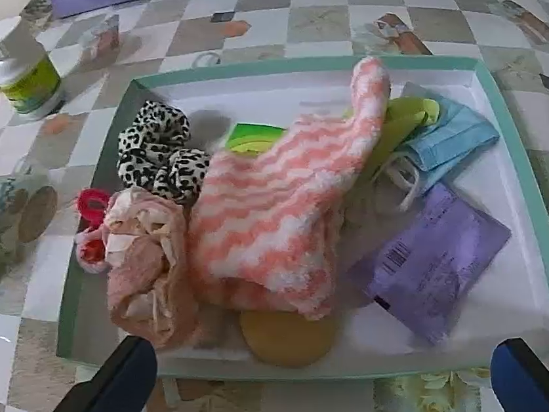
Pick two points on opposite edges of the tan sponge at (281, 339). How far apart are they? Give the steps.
Real span ~ 5.2 cm
Edge pixels: (242, 336), (335, 344)
Apparent span = sqrt((335 - 242)**2 + (344 - 336)**2) = 93 px
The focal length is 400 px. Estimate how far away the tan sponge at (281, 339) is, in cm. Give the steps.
Depth = focal length * real span / apparent span = 400 * 5.2 / 93 = 22.4 cm
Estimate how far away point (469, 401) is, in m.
0.206
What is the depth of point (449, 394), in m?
0.209
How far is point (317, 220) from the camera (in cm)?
18.4
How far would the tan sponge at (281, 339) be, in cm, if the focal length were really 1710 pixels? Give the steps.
Depth = focal length * real span / apparent span = 1710 * 5.2 / 93 = 95.6 cm
